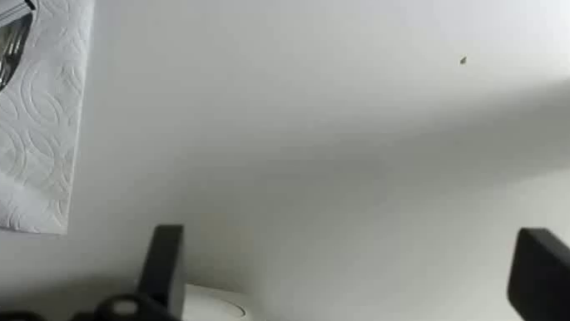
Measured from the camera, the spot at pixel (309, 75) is 0.416 meters away.
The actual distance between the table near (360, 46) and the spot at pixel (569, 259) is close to 0.286 meters.
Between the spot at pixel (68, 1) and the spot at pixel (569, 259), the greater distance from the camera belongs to the spot at pixel (68, 1).
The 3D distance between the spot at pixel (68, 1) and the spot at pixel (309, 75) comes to 0.163 meters.
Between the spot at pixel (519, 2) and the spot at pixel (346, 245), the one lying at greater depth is the spot at pixel (346, 245).
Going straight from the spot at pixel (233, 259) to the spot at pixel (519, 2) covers 0.267 meters.
